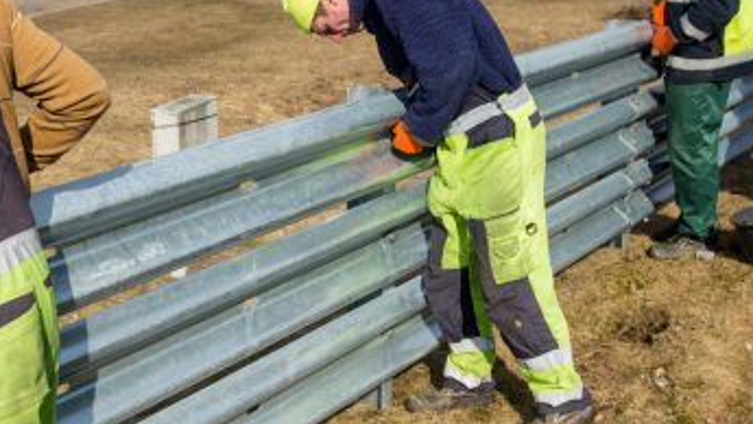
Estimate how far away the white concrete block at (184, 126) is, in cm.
363.9
